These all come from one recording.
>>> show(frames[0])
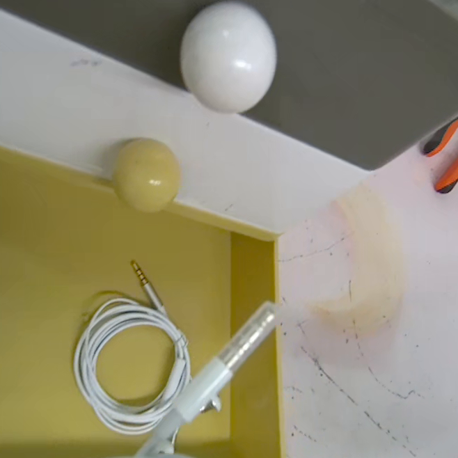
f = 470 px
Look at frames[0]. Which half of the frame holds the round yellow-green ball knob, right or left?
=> Left.
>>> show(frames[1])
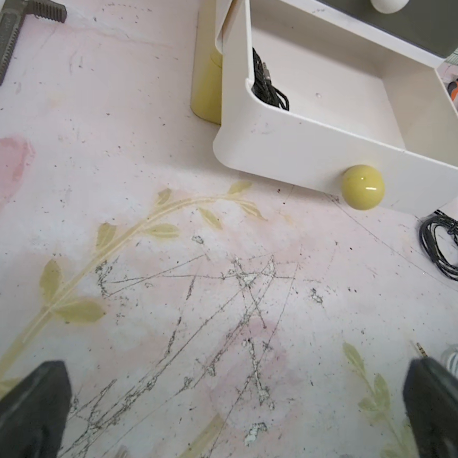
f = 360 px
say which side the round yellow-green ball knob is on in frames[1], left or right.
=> Right.
